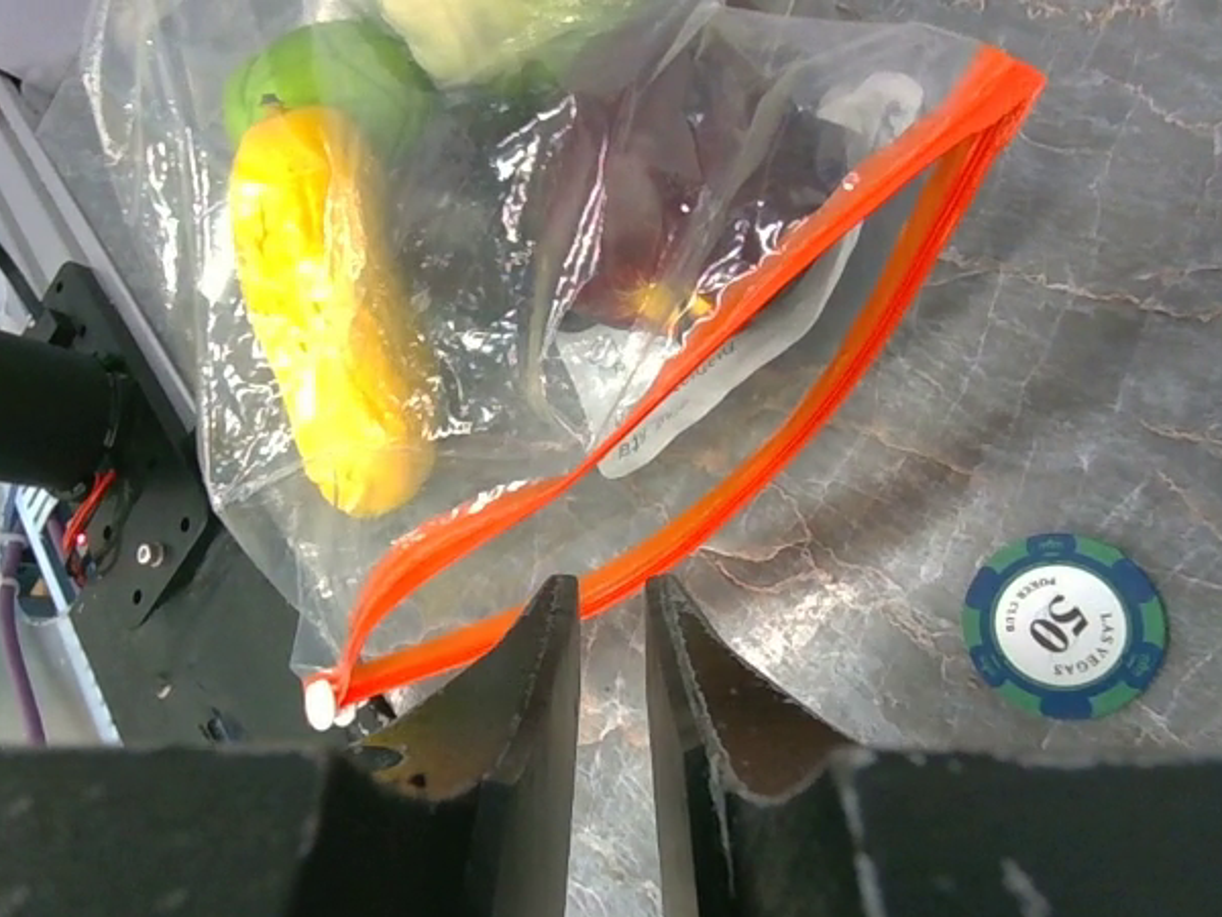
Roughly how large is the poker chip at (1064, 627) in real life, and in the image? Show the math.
Actual size ≈ 3.9 cm
Edges: (1064, 534), (1064, 718)
Size in the image = 718 - 534 = 184 px
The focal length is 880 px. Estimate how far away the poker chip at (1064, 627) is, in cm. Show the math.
Distance from the camera = focal length × actual size / size in the image = 880 × 3.9 / 184 = 18.7 cm
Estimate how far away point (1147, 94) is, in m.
0.20
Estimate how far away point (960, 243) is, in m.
0.22
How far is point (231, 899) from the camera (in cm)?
3.1
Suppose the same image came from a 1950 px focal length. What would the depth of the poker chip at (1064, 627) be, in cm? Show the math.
Distance from the camera = focal length × actual size / size in the image = 1950 × 3.9 / 184 = 41.3 cm
